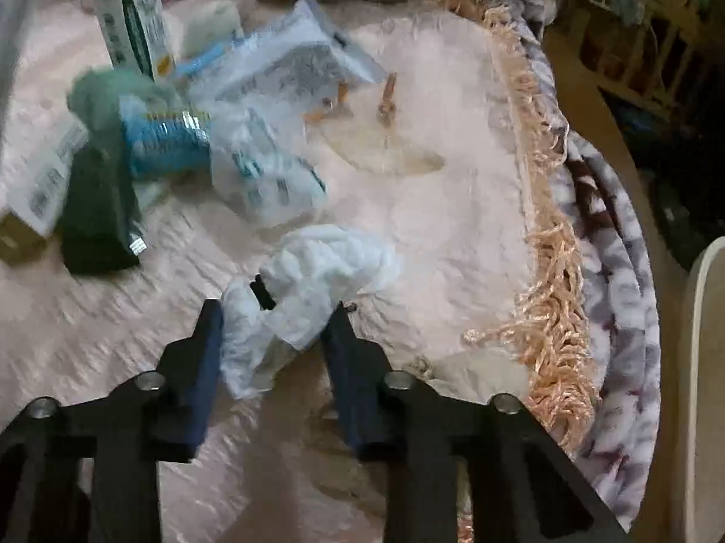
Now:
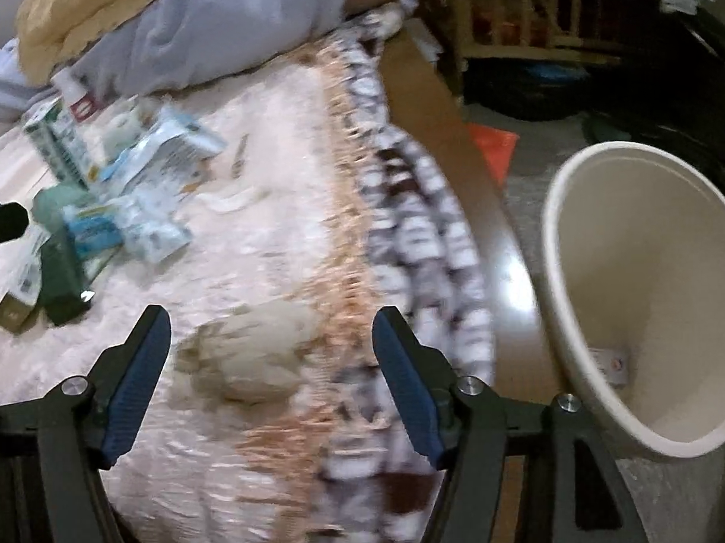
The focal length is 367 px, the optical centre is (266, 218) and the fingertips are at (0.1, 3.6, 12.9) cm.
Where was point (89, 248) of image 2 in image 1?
[149, 166]
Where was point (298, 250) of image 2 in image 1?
[494, 268]
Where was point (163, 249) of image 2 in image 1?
[291, 205]
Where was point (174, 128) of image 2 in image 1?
[315, 30]
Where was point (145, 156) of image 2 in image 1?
[264, 57]
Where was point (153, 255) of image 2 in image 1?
[273, 212]
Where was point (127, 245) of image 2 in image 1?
[218, 179]
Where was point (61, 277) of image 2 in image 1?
[100, 205]
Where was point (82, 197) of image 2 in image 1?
[150, 89]
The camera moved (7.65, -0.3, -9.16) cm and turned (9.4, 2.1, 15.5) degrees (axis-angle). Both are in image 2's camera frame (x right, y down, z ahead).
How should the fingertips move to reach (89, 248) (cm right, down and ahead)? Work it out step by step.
Same point in image 1: (149, 166)
Lens distortion: too large to triangulate
Estimated depth ≈ 28.0 cm
Right of the camera ≈ -14.7 cm
Down from the camera ≈ 2.5 cm
Offset = (right, down, depth) − fingertips = (-14.7, 2.5, 28.0) − (0.1, 3.6, 12.9) = (-14.8, -1.1, 15.1) cm
Is that point where the fingertips would close? no
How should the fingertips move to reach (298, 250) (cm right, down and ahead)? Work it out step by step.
Same point in image 1: (494, 268)
Lens distortion: too large to triangulate
Estimated depth ≈ 22.3 cm
Right of the camera = (x − centre x) × depth ÷ focal length = (298 − 266) × 22.3 ÷ 367 = 1.9 cm
Down from the camera = (y − centre y) × depth ÷ focal length = (250 − 218) × 22.3 ÷ 367 = 1.9 cm
Offset = (right, down, depth) − fingertips = (1.9, 1.9, 22.3) − (0.1, 3.6, 12.9) = (1.8, -1.7, 9.4) cm
Is that point where the fingertips would close? no
